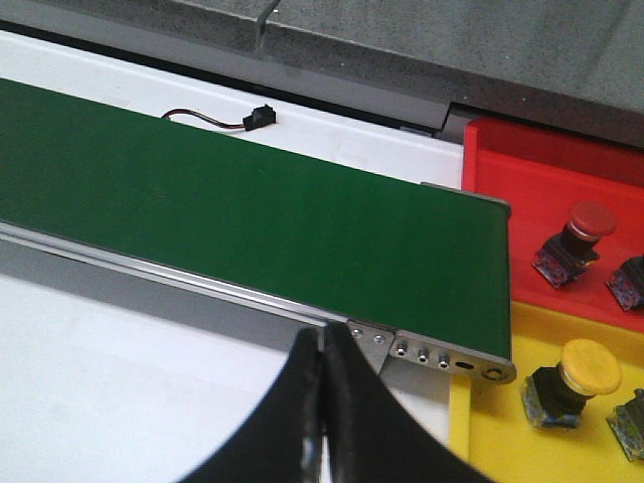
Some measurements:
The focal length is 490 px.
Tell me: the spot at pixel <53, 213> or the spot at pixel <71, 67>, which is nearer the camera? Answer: The spot at pixel <53, 213>.
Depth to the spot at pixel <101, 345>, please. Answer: 372 millimetres.
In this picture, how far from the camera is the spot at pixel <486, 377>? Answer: 333 millimetres.
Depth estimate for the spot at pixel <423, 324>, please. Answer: 334 millimetres.
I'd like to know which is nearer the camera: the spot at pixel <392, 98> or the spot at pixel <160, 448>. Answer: The spot at pixel <160, 448>.
